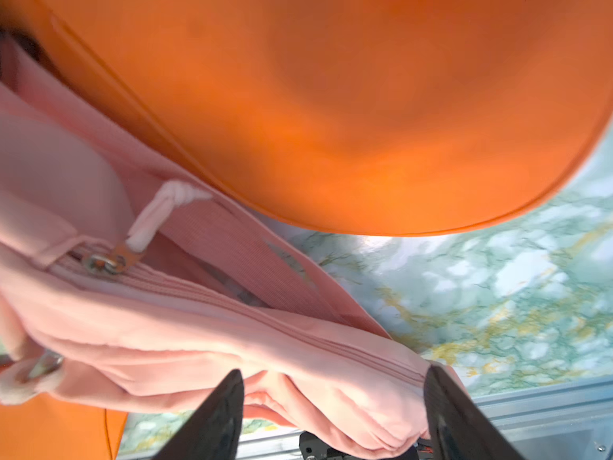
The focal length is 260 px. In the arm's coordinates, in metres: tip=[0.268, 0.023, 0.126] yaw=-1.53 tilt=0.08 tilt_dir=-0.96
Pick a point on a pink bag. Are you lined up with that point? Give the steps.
Pink bag: pixel (47, 180)
Going straight down, the gripper lands at: (317, 235)
Error right in the picture ≈ -0.108 m
Error up in the picture ≈ 0.059 m
Picture right, in the arm's axes = (cos(yaw), sin(yaw)) = (cos(-1.53), sin(-1.53)) = (0.041, -0.999)
Picture up, in the arm's axes = (-sin(yaw), cos(yaw)) = (0.999, 0.041)
Move = error right * picture right + error up * picture up = -0.108 * (0.041, -0.999) + 0.059 * (0.999, 0.041) = (0.055, 0.110) m
Target = tip + move = (0.268, 0.023) + (0.055, 0.110) = (0.323, 0.133) m
Length of the move = sqrt(0.055^2 + 0.110^2) = 0.123 m
Lined up (within 0.02 m)? 0.123 >= 0.02, so no
